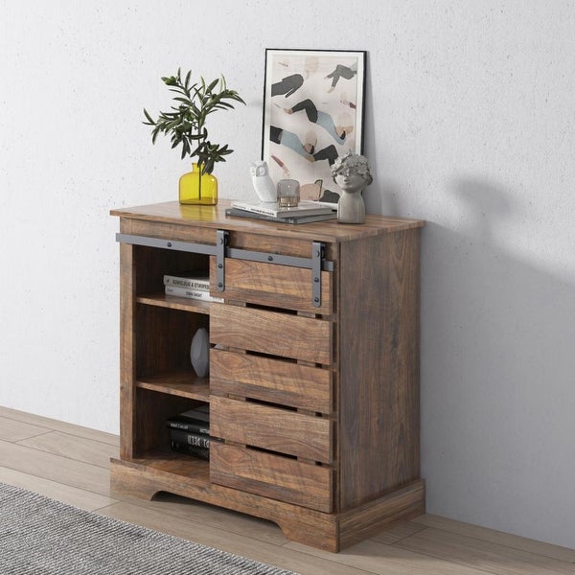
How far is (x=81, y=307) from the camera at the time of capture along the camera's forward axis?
597cm

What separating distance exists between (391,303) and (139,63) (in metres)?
1.48

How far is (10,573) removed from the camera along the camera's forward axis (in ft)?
13.6

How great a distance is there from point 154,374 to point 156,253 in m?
0.38

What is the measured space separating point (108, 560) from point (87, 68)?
2076mm

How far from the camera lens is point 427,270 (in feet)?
15.3

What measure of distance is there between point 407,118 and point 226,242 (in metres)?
0.63

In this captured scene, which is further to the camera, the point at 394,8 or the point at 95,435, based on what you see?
the point at 95,435

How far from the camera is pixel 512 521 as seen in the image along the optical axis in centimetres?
458

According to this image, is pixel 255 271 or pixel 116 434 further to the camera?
pixel 116 434

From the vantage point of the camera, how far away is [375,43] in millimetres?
4653

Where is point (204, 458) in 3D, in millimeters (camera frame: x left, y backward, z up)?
(255, -5030, -526)

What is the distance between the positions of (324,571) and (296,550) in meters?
0.20

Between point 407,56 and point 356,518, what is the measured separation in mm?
1289

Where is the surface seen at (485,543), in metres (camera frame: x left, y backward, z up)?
(-0.54, -4.48, -0.70)

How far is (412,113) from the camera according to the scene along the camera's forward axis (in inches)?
181

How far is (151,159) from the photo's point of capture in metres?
5.54

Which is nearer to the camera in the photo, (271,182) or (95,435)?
(271,182)

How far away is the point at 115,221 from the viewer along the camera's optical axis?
18.8ft

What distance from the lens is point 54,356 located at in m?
6.16

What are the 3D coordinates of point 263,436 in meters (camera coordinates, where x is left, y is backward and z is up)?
(0.07, -4.49, -0.41)
